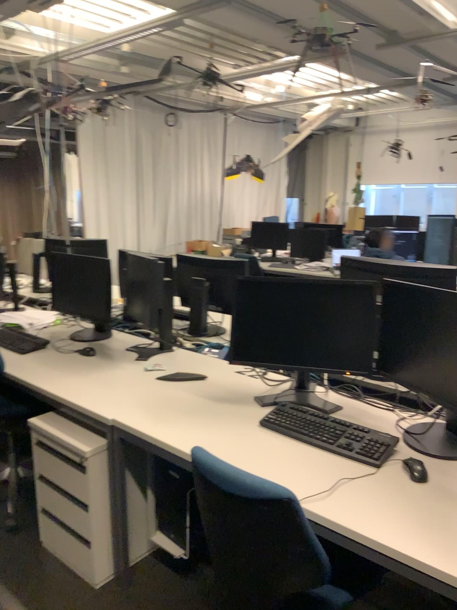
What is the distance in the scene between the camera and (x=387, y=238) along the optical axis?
4.88m

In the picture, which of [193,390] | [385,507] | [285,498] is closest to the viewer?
[285,498]

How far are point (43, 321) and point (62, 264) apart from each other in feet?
1.28

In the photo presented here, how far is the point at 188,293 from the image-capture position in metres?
3.06

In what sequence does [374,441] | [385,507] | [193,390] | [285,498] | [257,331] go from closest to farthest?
[285,498], [385,507], [374,441], [257,331], [193,390]

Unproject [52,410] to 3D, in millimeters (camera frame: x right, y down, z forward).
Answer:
(-814, 518, 2365)

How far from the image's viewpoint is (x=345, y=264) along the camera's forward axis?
2.66m

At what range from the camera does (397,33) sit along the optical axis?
3.96 m

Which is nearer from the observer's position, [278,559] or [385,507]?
[278,559]

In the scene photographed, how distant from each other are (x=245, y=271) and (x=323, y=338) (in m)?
0.42

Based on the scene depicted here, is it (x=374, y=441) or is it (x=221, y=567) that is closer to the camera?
(x=221, y=567)

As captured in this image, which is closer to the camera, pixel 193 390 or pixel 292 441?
pixel 292 441

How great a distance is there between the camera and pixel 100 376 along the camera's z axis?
2.34 meters

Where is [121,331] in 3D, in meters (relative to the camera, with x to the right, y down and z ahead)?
(-0.64, 0.20, 3.05)

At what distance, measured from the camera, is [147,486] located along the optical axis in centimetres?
210

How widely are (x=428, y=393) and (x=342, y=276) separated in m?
1.06

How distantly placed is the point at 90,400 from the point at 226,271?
106 centimetres

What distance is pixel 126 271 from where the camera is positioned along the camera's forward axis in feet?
9.09

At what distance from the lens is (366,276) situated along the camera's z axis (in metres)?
2.46

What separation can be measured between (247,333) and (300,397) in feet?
1.13

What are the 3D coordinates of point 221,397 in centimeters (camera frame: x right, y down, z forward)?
(-3, 41, 210)

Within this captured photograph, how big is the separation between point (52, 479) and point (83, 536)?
27 centimetres

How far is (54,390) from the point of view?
7.15 ft
